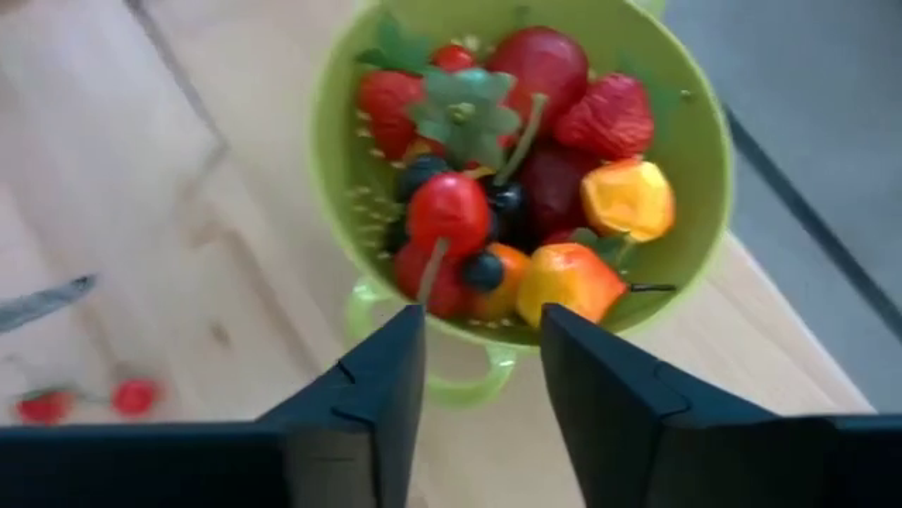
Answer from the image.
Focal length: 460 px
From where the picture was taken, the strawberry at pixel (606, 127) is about 161 mm away.
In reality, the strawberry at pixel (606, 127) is 29 mm wide.
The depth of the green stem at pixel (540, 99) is 165 mm.
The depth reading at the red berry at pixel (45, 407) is 295 mm.
